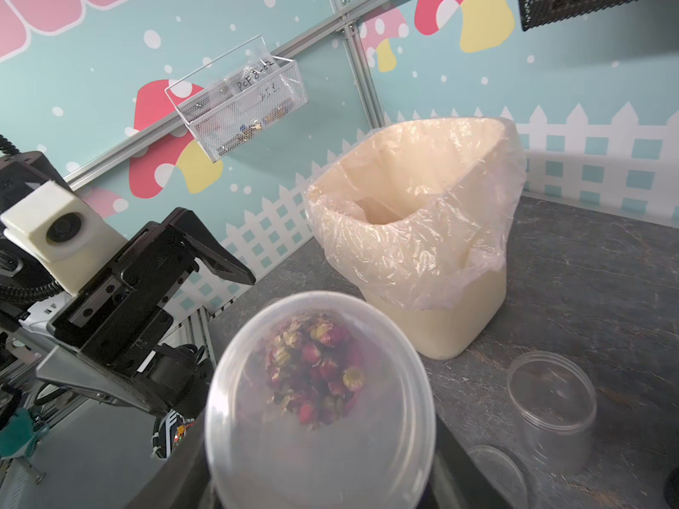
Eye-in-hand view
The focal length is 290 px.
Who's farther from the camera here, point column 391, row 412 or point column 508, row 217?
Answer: point column 508, row 217
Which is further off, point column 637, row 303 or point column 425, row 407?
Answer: point column 637, row 303
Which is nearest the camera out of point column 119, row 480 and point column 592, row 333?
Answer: point column 592, row 333
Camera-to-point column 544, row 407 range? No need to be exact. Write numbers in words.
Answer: eleven inches
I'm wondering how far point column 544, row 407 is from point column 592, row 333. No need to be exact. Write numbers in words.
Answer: eight inches
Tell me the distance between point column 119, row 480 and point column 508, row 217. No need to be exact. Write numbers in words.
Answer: twenty-nine inches
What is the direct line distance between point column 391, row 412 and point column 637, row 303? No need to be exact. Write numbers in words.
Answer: twenty inches
